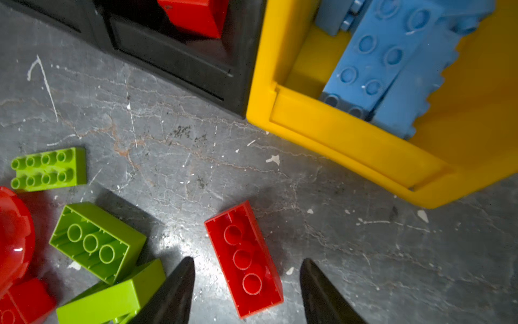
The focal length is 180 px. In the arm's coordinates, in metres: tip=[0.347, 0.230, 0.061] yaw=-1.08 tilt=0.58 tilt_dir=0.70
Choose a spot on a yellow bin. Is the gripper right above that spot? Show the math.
Yellow bin: at (459, 154)
Where the gripper would land: (250, 248)
Error right in the image ≈ 0.107 m
Error up in the image ≈ 0.053 m
Image right, in the arm's axes = (cos(yaw), sin(yaw)) = (cos(-1.08), sin(-1.08)) = (0.471, -0.882)
Image up, in the arm's axes = (-sin(yaw), cos(yaw)) = (0.882, 0.471)
Move = error right × image right + error up × image up = 0.107 × (0.471, -0.882) + 0.053 × (0.882, 0.471) = (0.097, -0.069) m
Target = tip + move = (0.347, 0.230) + (0.097, -0.069) = (0.444, 0.161) m
Distance to move = √(0.097² + (-0.069)²) = 0.119 m
Lined up (within 0.02 m)? 0.119 ≥ 0.02, so no
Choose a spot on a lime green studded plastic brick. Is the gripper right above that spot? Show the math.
Lime green studded plastic brick: at (92, 238)
Where the gripper would land: (250, 248)
Error right in the image ≈ -0.128 m
Error up in the image ≈ -0.001 m
Image right, in the arm's axes = (cos(yaw), sin(yaw)) = (cos(-1.08), sin(-1.08)) = (0.471, -0.882)
Image up, in the arm's axes = (-sin(yaw), cos(yaw)) = (0.882, 0.471)
Move = error right × image right + error up × image up = -0.128 × (0.471, -0.882) + (-0.001) × (0.882, 0.471) = (-0.061, 0.112) m
Target = tip + move = (0.347, 0.230) + (-0.061, 0.112) = (0.286, 0.342) m
Distance to move = √((-0.061)² + 0.112²) = 0.128 m
Lined up (within 0.02 m)? 0.128 ≥ 0.02, so no
